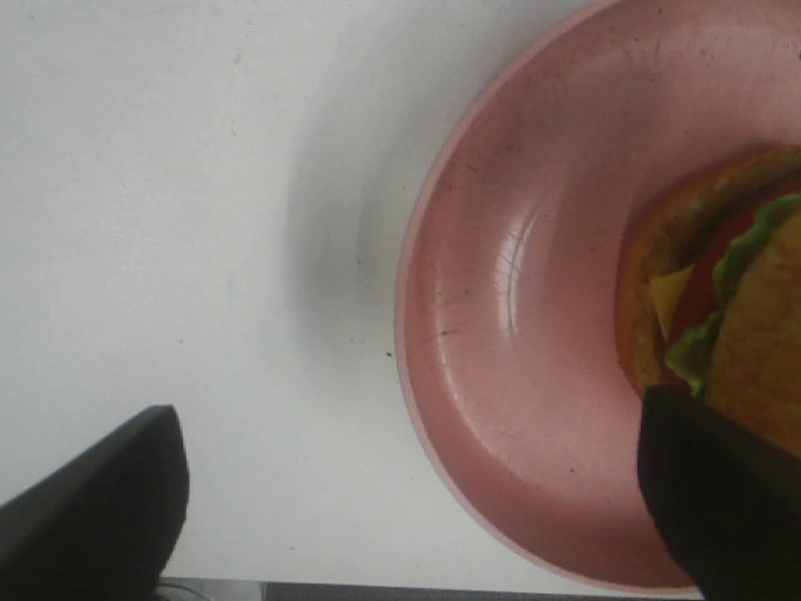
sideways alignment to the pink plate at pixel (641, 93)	8 centimeters to the right
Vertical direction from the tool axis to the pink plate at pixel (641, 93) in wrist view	Up
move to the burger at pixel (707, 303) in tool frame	9 centimeters to the right, then 0 centimeters up, then 6 centimeters forward
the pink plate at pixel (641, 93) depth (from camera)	20 centimeters
